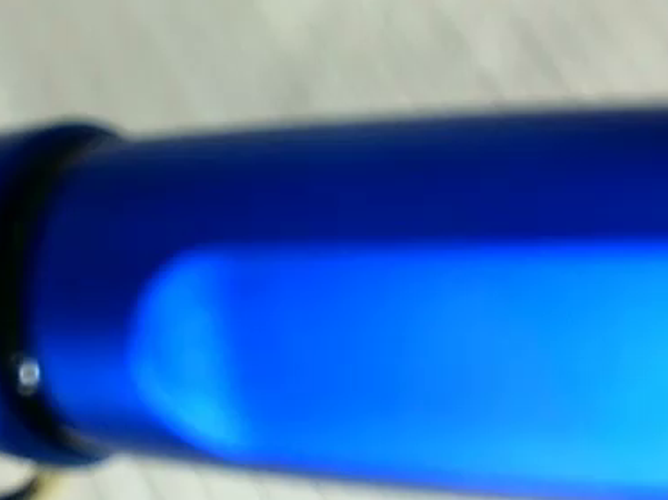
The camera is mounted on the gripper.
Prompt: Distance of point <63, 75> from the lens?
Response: 16.8 cm

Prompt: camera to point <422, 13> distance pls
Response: 14.1 cm

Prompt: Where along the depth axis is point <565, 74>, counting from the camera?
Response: 13.2 cm

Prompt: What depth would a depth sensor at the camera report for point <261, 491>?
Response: 14.8 cm

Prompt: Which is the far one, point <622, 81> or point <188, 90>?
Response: Point <188, 90>

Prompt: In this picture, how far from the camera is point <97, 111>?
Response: 16.4 cm

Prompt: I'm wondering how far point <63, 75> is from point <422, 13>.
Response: 6.2 cm

